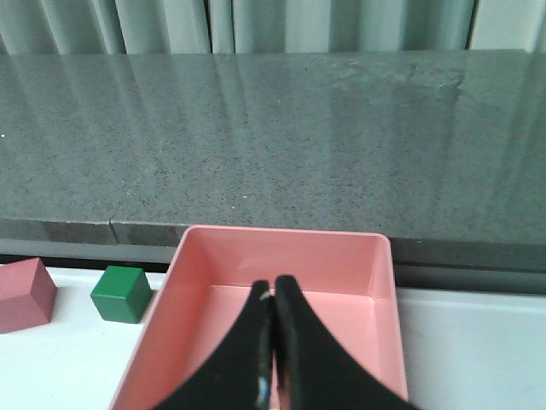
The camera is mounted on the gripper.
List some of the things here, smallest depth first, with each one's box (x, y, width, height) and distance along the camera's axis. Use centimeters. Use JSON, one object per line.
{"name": "green block", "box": [90, 266, 63, 57], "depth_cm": 50.3}
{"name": "pink block", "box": [0, 258, 56, 75], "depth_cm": 50.4}
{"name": "pink plastic bin", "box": [111, 226, 296, 184], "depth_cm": 52.3}

